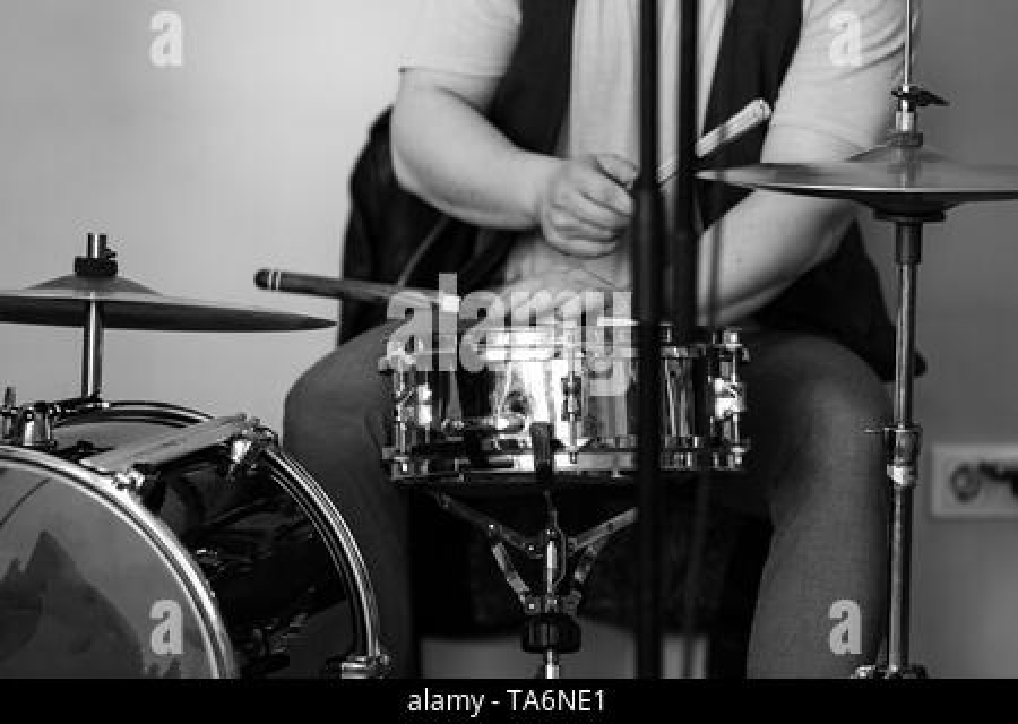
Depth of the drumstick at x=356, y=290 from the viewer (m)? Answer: 2.893 metres from the camera.
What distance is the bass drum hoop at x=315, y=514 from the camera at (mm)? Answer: Maybe 2631 millimetres.
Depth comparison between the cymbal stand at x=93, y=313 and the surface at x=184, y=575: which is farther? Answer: The cymbal stand at x=93, y=313 is the more distant one.
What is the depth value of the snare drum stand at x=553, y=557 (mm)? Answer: Around 2714 millimetres.
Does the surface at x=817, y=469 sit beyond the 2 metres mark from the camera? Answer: yep
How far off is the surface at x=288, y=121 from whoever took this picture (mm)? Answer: 3337 millimetres, roughly.
